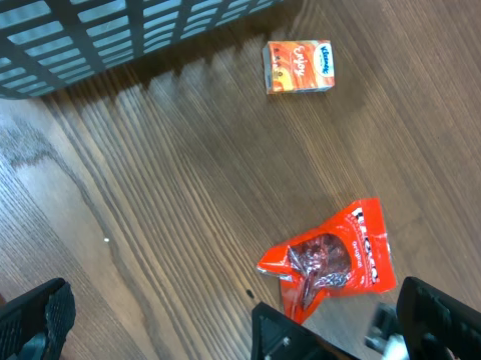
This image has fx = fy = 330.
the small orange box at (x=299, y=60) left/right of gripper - Right.
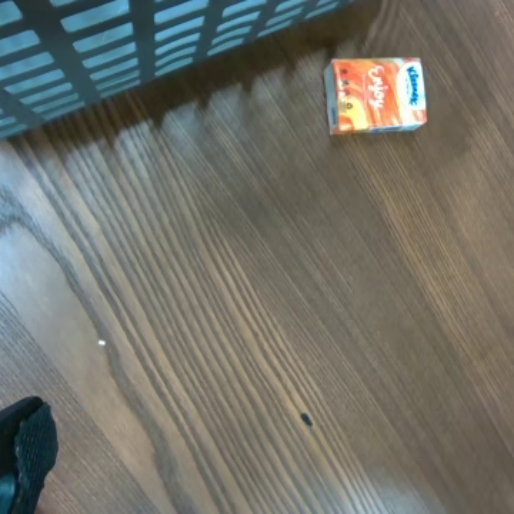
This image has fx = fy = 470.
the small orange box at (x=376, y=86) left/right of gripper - Right.
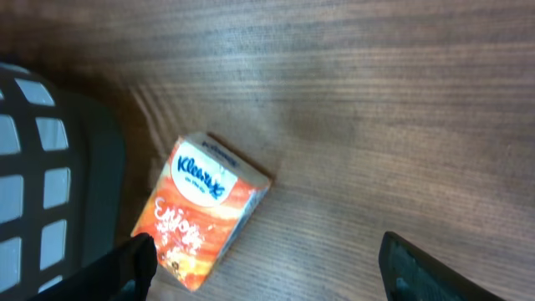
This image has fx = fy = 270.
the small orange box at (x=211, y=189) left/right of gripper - Left.
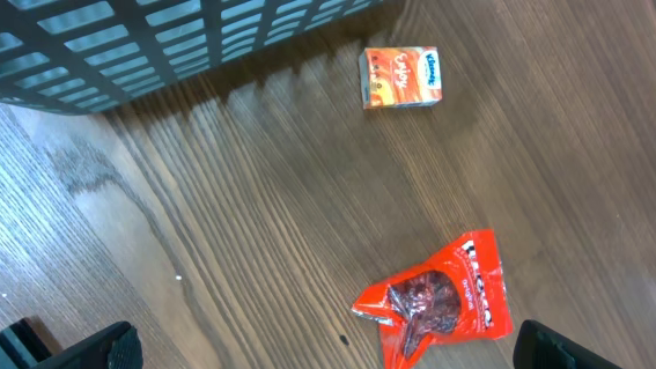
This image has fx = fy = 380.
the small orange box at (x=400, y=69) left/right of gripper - Right.
